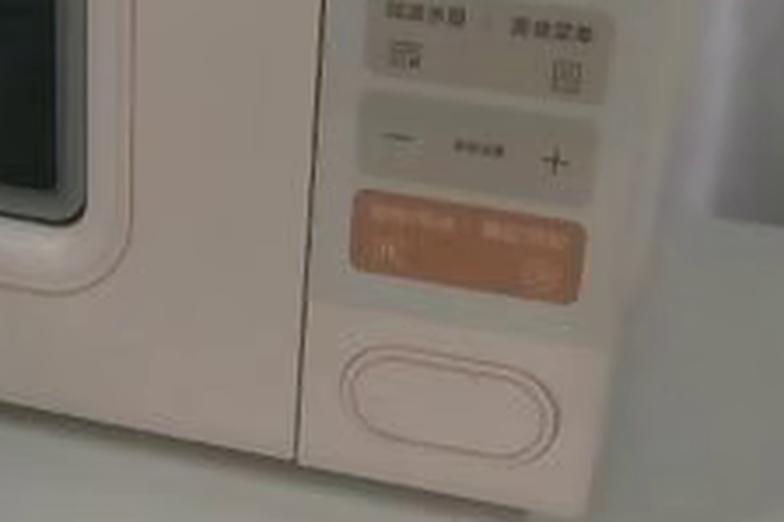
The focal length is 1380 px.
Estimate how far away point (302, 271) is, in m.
0.36
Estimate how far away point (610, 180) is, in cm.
33.3
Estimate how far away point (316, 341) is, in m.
0.37
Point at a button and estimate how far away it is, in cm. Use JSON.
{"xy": [418, 397], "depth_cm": 36.7}
